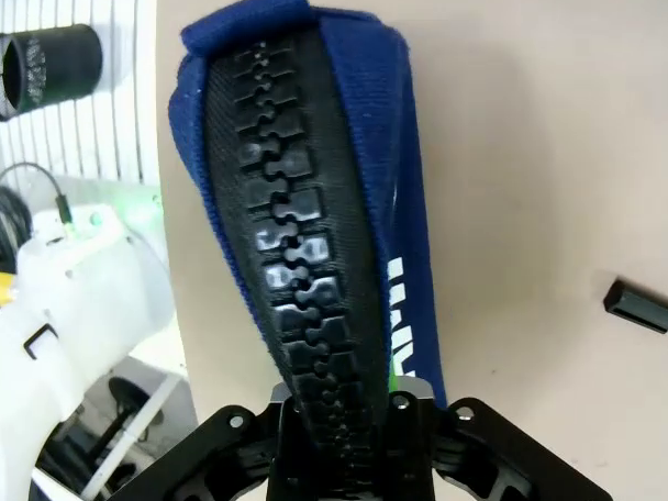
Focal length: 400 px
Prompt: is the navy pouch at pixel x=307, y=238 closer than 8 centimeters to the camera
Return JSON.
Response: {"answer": true}

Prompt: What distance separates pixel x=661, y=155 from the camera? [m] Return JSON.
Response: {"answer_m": 0.116}

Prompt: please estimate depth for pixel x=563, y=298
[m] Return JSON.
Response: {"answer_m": 0.154}

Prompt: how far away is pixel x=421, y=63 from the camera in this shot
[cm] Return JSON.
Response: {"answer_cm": 13.0}

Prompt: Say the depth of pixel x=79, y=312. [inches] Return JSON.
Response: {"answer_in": 11.7}

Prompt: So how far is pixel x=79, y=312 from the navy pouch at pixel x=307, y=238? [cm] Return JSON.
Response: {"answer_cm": 32.7}

